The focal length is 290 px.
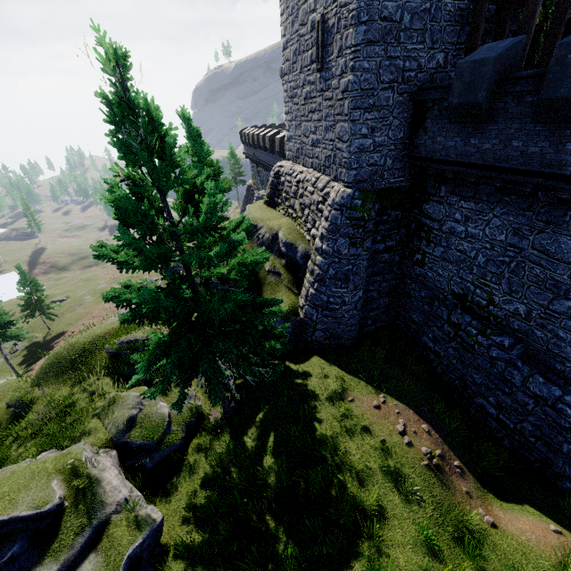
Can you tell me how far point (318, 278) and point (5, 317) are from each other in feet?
116

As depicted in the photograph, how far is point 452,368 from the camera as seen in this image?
1325 centimetres

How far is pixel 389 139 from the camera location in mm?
12664

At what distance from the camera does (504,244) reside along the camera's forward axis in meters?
10.6

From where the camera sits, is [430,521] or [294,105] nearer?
[430,521]

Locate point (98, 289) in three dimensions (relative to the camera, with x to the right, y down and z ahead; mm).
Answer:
(-37276, 801, 56938)

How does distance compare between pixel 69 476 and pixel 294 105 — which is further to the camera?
pixel 294 105

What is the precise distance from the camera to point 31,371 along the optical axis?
1220 inches

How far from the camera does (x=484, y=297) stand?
11.9 m

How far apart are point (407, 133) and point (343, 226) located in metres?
4.93

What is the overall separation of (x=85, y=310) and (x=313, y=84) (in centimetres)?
4940

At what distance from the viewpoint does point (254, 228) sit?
1977 centimetres

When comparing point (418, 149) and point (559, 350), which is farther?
point (418, 149)

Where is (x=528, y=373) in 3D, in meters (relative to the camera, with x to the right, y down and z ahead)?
(8.93, 3.23, 10.48)

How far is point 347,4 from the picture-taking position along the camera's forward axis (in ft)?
35.0

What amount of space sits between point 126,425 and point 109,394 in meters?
3.07

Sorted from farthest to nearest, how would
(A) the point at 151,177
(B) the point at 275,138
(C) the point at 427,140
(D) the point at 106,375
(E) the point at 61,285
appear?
(E) the point at 61,285
(B) the point at 275,138
(D) the point at 106,375
(C) the point at 427,140
(A) the point at 151,177

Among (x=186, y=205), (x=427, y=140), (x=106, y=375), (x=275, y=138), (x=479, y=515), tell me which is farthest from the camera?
(x=275, y=138)

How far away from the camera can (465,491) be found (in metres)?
9.23

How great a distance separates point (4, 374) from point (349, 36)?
47.8m

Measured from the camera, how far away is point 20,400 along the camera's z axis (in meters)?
14.9

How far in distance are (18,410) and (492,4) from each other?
27.7 metres

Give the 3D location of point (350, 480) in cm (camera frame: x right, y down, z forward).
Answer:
(213, 641, 939)
